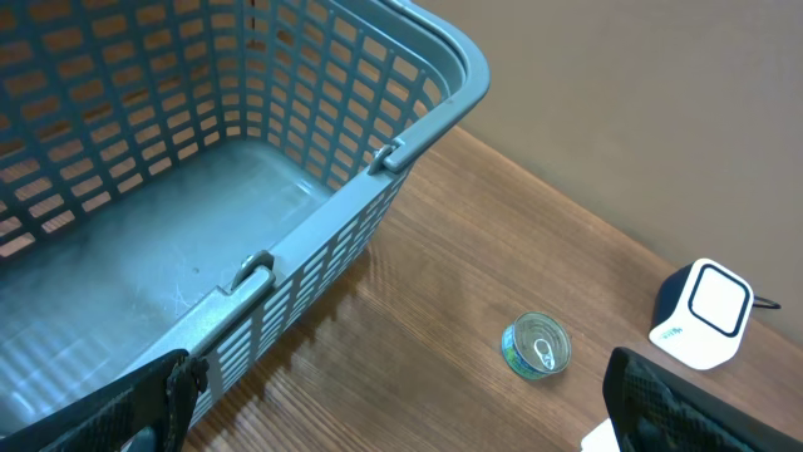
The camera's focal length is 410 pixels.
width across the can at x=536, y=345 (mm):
73
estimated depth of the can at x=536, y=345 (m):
0.475
